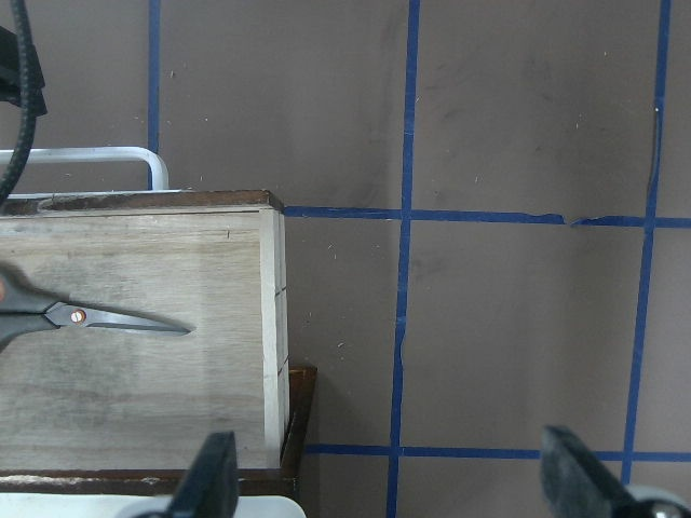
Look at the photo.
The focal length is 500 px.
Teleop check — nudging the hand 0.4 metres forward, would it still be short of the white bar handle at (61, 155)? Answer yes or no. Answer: No
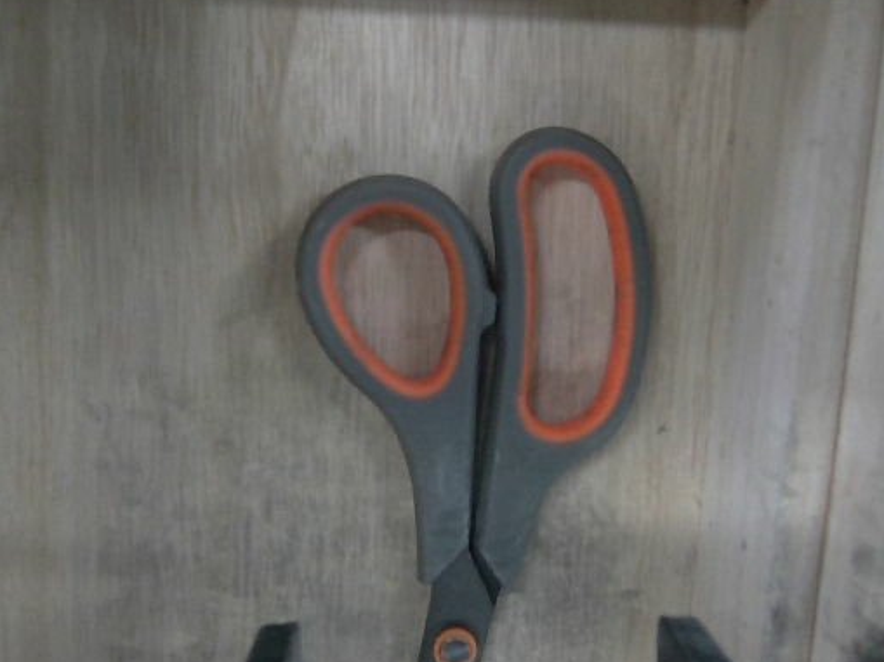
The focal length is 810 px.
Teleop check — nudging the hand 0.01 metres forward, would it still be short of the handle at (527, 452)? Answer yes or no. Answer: Yes
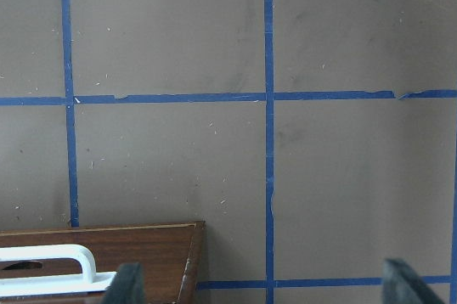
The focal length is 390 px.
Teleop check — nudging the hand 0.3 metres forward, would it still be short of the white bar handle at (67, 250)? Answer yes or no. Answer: No
